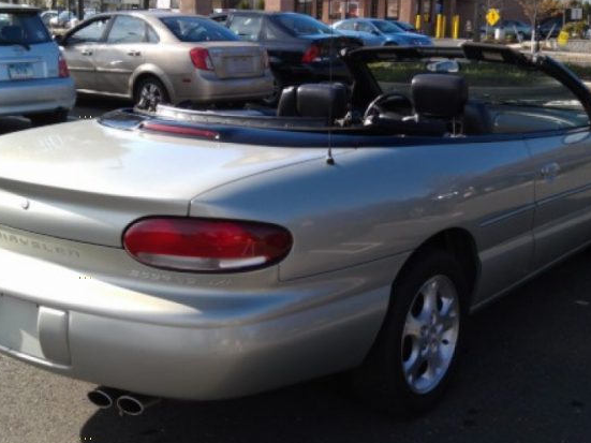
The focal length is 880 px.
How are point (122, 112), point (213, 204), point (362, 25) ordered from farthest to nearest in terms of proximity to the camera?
point (362, 25) > point (122, 112) > point (213, 204)

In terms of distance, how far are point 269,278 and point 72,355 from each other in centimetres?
70

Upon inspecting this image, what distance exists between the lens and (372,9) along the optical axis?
6010 centimetres

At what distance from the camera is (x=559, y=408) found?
3.65m

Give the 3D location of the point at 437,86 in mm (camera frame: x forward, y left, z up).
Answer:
(4249, -684, 653)

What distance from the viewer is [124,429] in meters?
3.47

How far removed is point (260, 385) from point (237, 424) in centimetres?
70

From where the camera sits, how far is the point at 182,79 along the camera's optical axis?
1164 centimetres

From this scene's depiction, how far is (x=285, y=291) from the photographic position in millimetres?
2855

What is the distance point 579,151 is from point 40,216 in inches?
115

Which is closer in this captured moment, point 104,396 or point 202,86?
point 104,396

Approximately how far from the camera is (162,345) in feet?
8.99

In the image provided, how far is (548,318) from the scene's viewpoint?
4.72 metres

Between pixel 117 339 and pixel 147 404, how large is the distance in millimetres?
336

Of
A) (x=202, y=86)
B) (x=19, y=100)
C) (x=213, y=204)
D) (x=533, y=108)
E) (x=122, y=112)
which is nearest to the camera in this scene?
(x=213, y=204)

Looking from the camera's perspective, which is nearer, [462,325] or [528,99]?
[462,325]

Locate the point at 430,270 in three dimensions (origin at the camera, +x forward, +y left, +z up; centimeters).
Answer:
(344, -53, -19)

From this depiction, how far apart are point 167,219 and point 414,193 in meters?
1.02

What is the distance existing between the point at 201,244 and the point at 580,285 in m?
3.21

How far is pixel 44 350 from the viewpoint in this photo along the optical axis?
2935 mm

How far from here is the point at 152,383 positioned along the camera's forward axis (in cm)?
280

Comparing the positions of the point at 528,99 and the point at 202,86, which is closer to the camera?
the point at 528,99

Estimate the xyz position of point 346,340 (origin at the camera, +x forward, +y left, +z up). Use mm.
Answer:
(3072, -180, -416)
